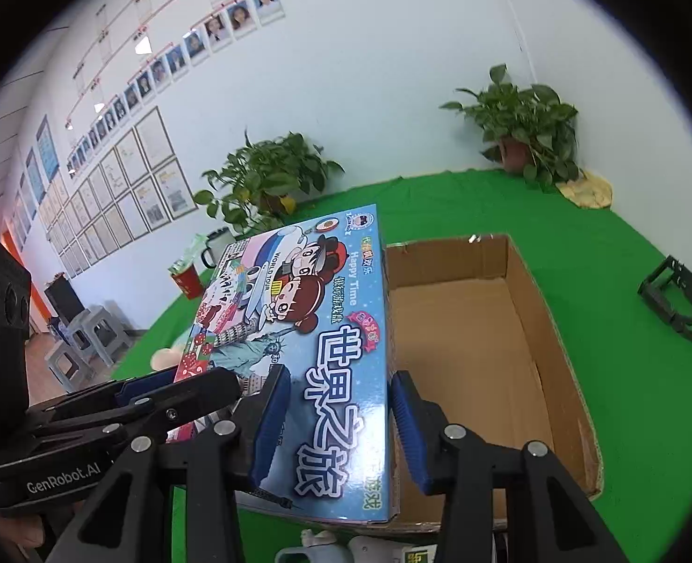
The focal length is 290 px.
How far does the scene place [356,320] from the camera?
137mm

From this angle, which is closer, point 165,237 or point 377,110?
point 377,110

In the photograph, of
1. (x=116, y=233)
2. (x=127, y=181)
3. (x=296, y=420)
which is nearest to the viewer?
(x=296, y=420)

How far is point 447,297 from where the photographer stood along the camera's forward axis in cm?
37.4

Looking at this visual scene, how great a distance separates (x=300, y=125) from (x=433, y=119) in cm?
50.3

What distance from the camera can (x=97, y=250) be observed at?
5.547ft

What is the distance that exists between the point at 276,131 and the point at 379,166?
0.442 metres

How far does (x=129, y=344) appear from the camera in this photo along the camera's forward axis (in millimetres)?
2067

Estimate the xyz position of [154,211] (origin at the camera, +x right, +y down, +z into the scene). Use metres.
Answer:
(-1.114, -0.425, 1.376)

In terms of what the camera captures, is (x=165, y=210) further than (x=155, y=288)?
No

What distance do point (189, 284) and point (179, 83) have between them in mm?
1053

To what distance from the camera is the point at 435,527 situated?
0.107 metres

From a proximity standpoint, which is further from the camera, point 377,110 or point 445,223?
point 377,110

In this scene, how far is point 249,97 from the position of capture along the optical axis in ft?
3.151

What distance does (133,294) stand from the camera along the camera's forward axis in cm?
185.6

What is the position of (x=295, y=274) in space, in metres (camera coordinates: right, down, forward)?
(-0.030, -0.005, 0.172)

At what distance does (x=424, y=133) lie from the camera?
93.1 cm

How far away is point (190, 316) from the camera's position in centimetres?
57.5

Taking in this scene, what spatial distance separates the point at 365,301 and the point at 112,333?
290.8cm

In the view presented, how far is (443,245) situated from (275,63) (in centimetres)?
102.2

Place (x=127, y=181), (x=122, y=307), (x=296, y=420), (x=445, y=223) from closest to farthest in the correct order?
(x=296, y=420), (x=445, y=223), (x=127, y=181), (x=122, y=307)

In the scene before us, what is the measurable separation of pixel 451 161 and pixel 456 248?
757 mm

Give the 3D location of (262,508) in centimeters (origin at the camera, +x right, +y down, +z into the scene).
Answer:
(-3.4, 9.2, 8.7)
